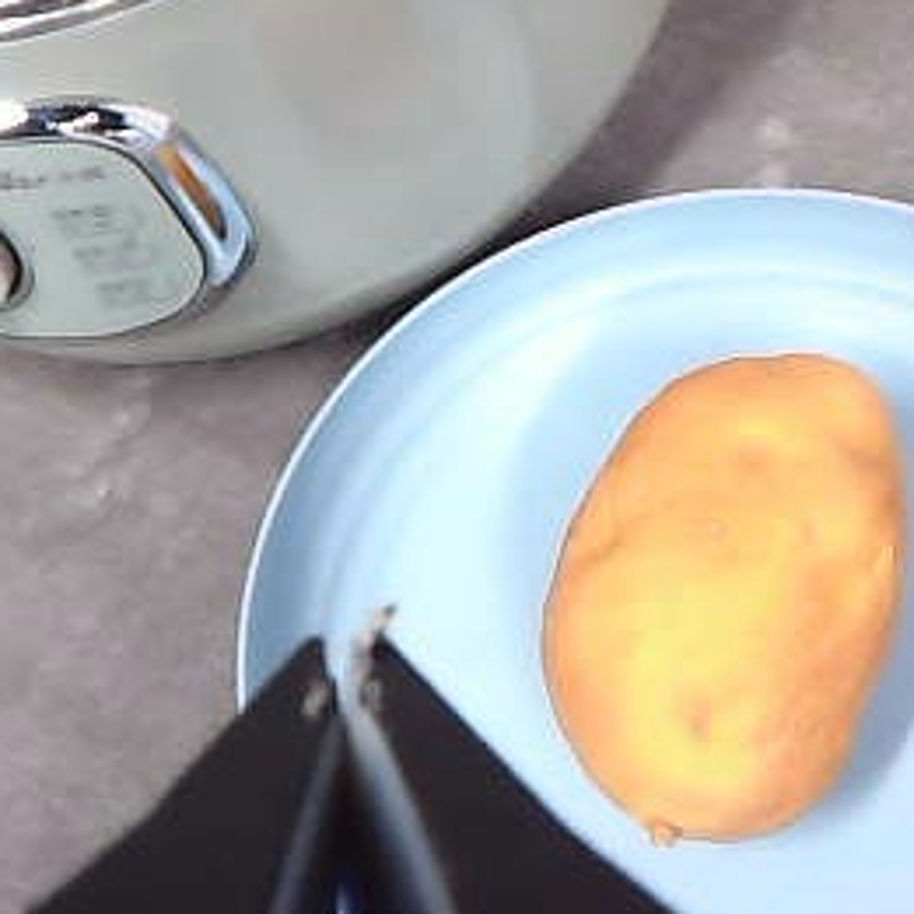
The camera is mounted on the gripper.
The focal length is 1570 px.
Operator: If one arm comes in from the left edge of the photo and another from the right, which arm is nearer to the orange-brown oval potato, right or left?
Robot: Right
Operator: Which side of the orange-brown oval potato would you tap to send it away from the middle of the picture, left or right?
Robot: Left
